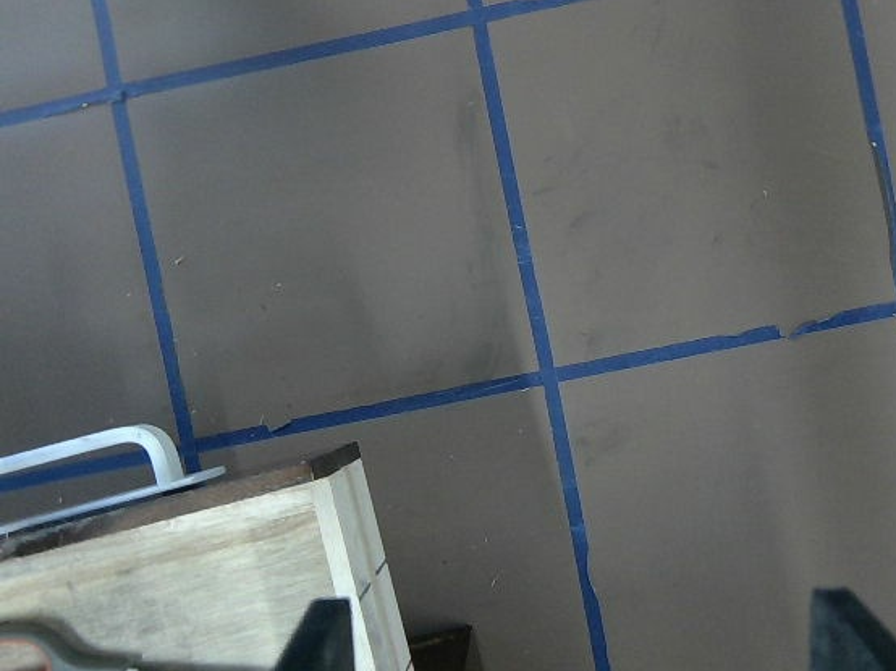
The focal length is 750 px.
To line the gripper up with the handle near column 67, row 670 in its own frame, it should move 0.239 m left and 0.128 m down.
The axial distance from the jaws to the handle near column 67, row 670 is 0.195 m.
